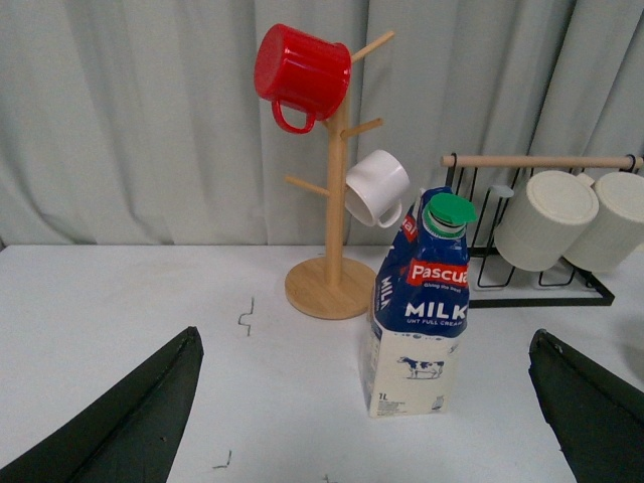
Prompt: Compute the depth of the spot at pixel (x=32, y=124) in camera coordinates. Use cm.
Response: 49.9cm

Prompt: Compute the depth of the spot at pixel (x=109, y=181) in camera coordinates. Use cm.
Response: 54.4cm

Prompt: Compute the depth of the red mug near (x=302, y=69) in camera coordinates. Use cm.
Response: 35.3cm

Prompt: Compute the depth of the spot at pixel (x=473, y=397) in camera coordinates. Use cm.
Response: 39.3cm

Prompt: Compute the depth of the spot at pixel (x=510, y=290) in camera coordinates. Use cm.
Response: 53.6cm

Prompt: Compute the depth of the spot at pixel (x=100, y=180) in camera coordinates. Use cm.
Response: 54.2cm

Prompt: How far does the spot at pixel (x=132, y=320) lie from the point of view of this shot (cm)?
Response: 48.2cm

